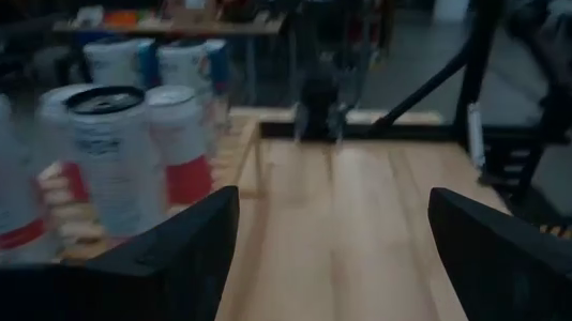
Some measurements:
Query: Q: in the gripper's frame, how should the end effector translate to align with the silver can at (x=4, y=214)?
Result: Go 25.6 centimetres to the left and 9.0 centimetres down.
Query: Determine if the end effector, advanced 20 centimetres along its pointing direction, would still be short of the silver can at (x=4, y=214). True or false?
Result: False.
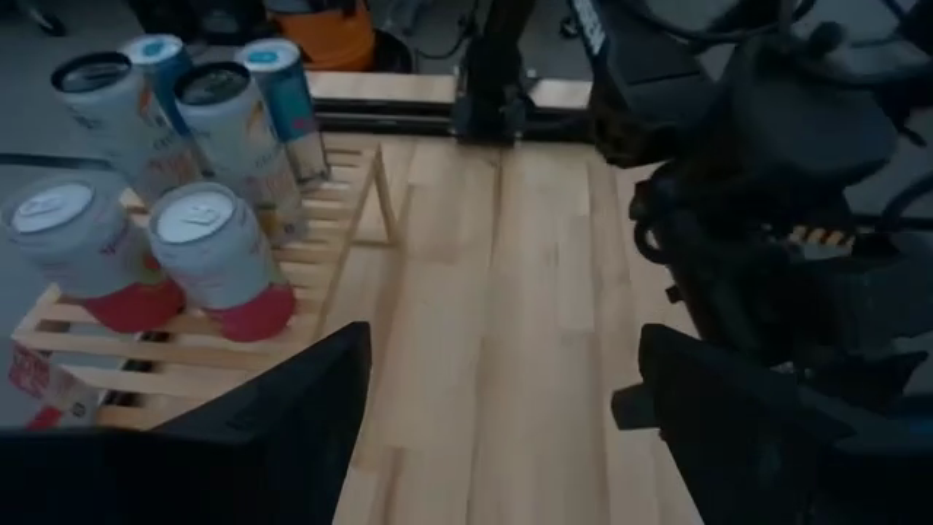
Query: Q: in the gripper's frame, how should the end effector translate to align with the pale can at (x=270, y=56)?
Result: Go 18.0 centimetres to the left and 8.8 centimetres up.
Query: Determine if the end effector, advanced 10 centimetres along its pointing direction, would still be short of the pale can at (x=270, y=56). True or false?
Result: True.
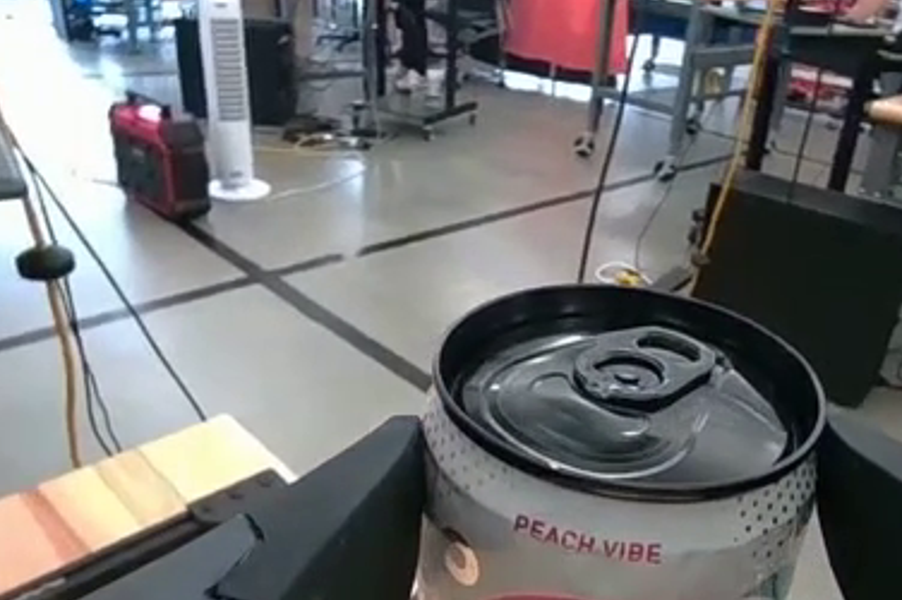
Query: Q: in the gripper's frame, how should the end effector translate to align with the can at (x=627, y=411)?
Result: Go 0.1 centimetres to the left and 0.6 centimetres up.
